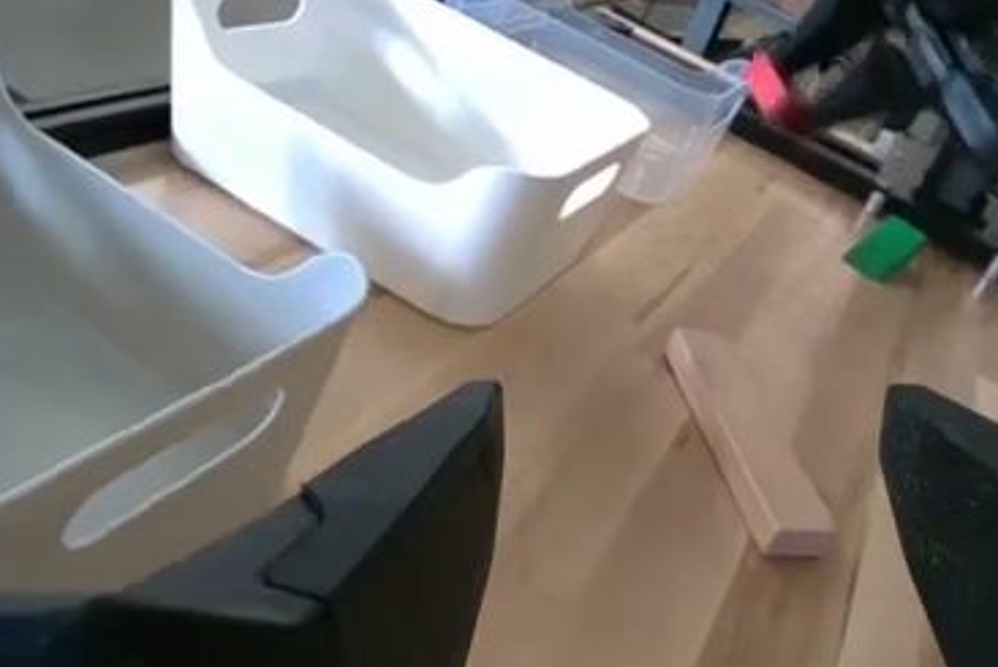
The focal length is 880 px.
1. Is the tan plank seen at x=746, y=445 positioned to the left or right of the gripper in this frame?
right
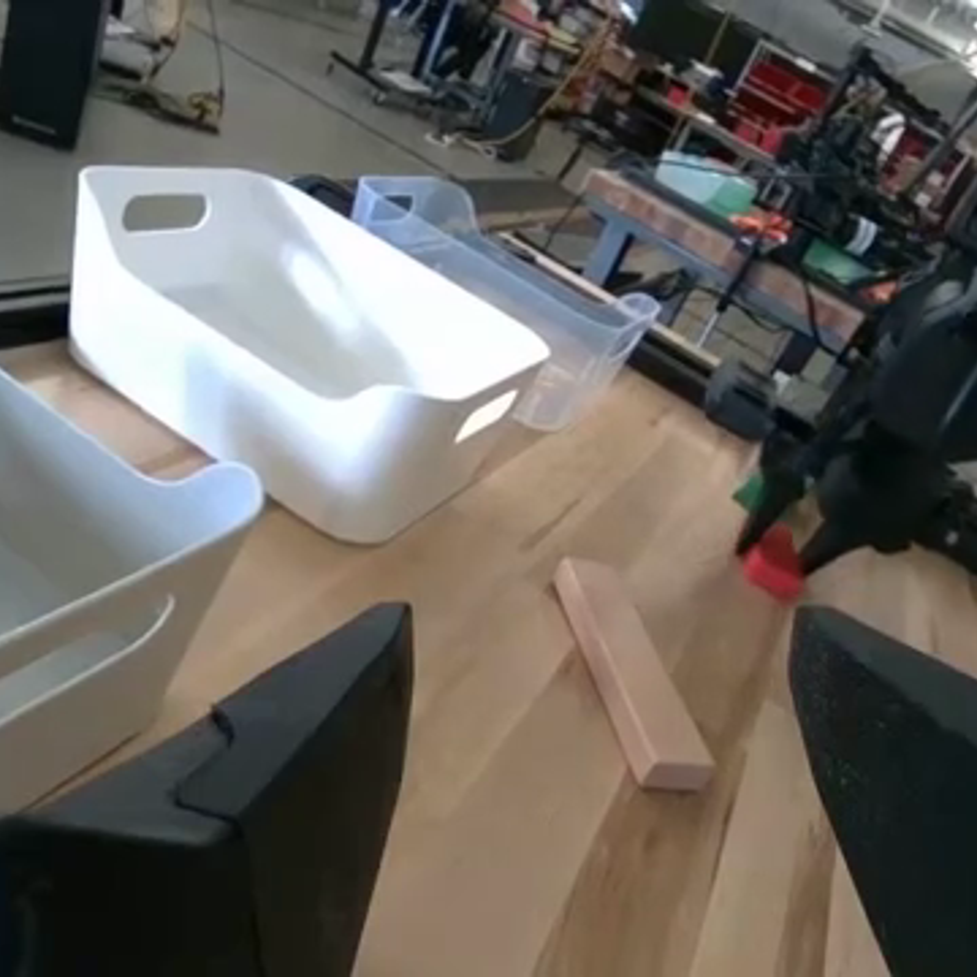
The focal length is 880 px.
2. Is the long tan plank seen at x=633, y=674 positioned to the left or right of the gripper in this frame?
right
